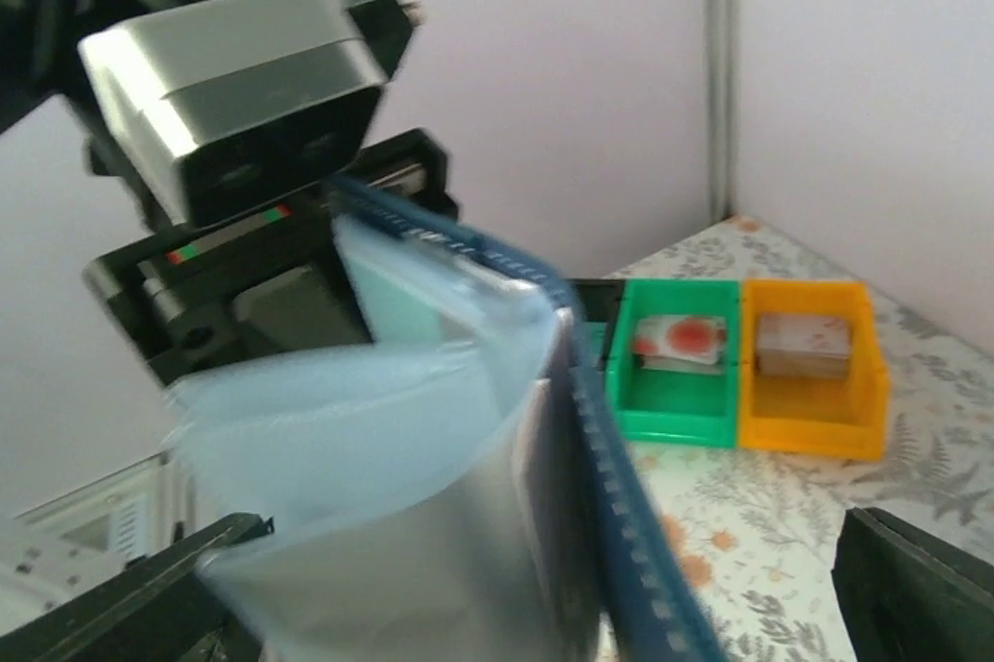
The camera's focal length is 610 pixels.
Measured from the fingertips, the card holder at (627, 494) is 2.8 cm away.
